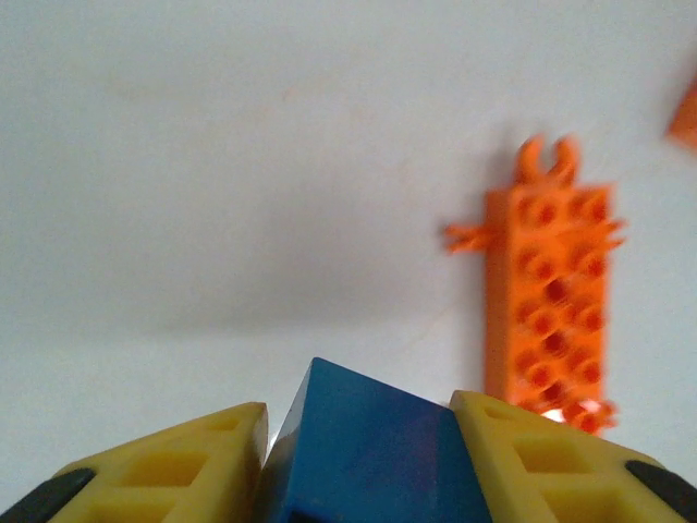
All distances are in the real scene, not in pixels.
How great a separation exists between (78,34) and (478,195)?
13.2 centimetres

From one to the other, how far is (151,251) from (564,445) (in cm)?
12.1

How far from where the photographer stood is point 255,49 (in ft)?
0.427

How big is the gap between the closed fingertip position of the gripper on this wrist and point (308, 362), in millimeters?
51

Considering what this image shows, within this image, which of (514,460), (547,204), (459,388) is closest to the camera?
(514,460)

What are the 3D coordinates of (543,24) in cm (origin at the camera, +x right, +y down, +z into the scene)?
(6.3, -7.7, 13.8)

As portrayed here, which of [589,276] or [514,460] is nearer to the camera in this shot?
[514,460]

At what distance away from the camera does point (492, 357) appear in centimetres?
14.1

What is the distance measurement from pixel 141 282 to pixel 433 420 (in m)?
0.101

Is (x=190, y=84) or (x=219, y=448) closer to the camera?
(x=219, y=448)

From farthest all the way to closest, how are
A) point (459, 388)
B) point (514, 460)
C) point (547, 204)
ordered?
point (459, 388) > point (547, 204) > point (514, 460)

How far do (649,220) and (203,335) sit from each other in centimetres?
15.7

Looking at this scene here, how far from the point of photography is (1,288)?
13.1cm

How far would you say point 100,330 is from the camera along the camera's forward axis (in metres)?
0.135

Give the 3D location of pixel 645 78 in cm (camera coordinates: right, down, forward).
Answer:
(10.0, -6.1, 14.3)

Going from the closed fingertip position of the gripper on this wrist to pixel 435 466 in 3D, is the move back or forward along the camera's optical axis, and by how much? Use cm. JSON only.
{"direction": "back", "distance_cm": 2.5}

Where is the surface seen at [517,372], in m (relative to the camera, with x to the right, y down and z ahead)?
(0.051, 0.034, 0.130)

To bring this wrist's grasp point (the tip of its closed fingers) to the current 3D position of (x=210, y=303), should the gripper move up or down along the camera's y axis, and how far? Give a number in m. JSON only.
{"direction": "up", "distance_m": 0.021}

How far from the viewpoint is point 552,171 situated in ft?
0.436

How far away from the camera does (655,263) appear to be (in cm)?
15.0

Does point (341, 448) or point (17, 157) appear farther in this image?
point (17, 157)

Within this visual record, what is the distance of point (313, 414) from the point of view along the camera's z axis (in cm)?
7.0

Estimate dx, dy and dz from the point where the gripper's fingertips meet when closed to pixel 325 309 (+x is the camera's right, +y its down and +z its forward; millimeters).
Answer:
(-9, -19, 47)

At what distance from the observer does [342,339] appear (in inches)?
5.61

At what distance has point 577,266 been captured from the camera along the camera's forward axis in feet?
0.414

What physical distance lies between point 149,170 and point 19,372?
0.076 m
